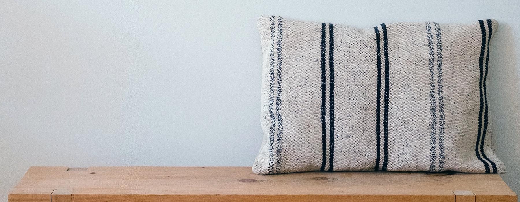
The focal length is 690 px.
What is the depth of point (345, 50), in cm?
154.4
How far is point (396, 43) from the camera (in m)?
1.557
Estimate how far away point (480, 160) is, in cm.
156.9
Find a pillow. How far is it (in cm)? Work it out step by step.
Pixel: (375, 97)
Endpoints: (263, 95), (486, 99)
Apparent span = √((486 − 263)² + (99 − 95)²) = 223 px
Physical span ≈ 50.0 cm
Depth = focal length × physical span / apparent span = 690 × 50.0 / 223 = 154.7 cm
